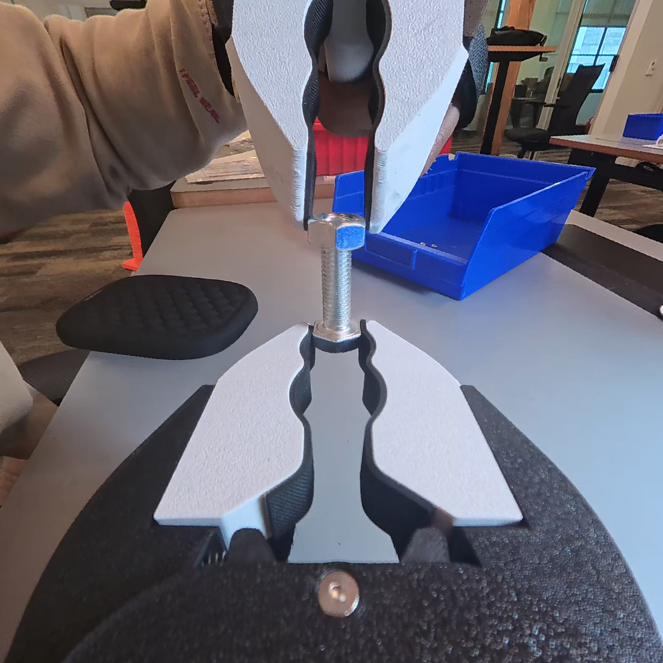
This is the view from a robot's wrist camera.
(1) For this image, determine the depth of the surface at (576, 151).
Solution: 193.7 centimetres.
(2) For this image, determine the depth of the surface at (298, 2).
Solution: 10.5 centimetres.
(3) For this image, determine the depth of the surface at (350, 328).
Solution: 12.3 centimetres.
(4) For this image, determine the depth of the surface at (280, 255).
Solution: 50.6 centimetres.
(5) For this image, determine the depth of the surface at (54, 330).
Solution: 165.2 centimetres.
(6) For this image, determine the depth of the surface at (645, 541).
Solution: 17.4 centimetres.
